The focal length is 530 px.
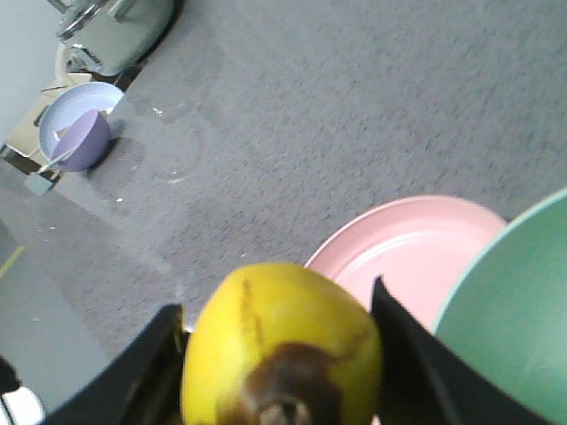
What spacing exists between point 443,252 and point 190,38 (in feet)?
2.635

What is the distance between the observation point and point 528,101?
1.365 feet

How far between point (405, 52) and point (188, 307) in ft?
1.140

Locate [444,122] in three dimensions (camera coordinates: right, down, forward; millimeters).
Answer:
(140, -78, 462)

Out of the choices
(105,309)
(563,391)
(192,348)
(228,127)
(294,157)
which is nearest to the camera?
(192,348)

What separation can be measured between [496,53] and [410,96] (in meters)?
0.082

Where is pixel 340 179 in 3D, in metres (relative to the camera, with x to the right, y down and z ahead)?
(0.055, -0.032, 0.509)

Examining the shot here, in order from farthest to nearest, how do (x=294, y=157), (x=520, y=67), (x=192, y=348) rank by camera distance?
1. (x=294, y=157)
2. (x=520, y=67)
3. (x=192, y=348)

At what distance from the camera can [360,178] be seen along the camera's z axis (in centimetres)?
49.1

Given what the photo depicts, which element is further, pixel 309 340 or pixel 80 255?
pixel 80 255

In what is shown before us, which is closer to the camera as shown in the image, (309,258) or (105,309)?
(309,258)

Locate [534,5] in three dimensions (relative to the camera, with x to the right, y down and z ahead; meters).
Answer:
(0.219, -0.181, 0.467)

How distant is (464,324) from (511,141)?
0.667 ft

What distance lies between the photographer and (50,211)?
1.002m

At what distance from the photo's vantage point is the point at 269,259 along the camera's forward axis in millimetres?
511

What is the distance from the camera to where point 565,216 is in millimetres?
249

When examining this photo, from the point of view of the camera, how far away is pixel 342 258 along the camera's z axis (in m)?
0.430

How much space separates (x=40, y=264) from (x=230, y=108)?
0.430m

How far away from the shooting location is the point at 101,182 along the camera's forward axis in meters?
0.917

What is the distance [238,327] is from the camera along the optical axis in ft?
0.280

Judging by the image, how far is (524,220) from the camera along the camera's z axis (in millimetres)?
251

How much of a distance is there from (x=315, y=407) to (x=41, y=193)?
115.8cm

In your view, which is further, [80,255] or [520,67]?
[80,255]
